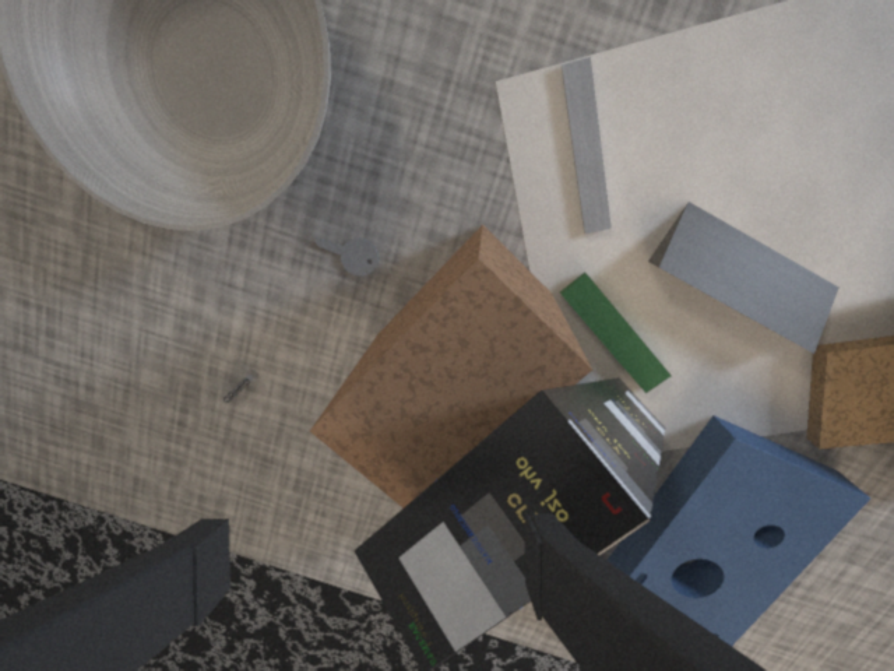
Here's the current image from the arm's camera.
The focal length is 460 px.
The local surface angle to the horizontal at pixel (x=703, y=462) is 90°.
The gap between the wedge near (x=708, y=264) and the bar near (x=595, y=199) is 3.6cm.
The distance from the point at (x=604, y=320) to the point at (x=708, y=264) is 7.5cm.
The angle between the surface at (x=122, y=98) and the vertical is 57°.
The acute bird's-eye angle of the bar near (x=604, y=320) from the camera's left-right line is 48°.
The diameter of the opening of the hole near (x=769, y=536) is 2.2cm.
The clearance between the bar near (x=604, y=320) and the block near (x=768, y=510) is 5.2cm.
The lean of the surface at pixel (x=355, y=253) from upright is 90°.
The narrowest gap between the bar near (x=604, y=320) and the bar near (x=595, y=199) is 2.7cm.
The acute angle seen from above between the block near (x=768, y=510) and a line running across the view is 66°.
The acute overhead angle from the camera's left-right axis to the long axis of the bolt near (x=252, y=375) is 42°.
